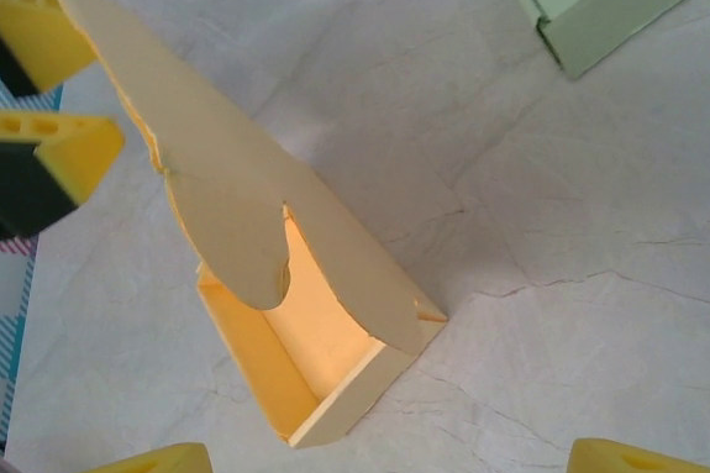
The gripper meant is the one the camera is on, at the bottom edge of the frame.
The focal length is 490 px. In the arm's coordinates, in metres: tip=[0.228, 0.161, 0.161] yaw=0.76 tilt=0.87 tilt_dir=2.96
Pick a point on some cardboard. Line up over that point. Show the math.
Cardboard: pixel (584, 21)
Where the gripper would land: (583, 417)
Gap right in the image ≈ 0.025 m
Gap up in the image ≈ 0.167 m
Image right, in the arm's axes = (cos(yaw), sin(yaw)) = (cos(0.76), sin(0.76)) = (0.725, 0.689)
Image up, in the arm's axes = (-sin(yaw), cos(yaw)) = (-0.689, 0.725)
Move = gap right × image right + gap up × image up = 0.025 × (0.725, 0.689) + 0.167 × (-0.689, 0.725) = (-0.097, 0.138) m
New position = tip + move = (0.228, 0.161) + (-0.097, 0.138) = (0.131, 0.299) m
Distance to move = √((-0.097)² + 0.138²) = 0.169 m
Lined up before moving (within 0.02 m)? 0.169 ≥ 0.02, so no
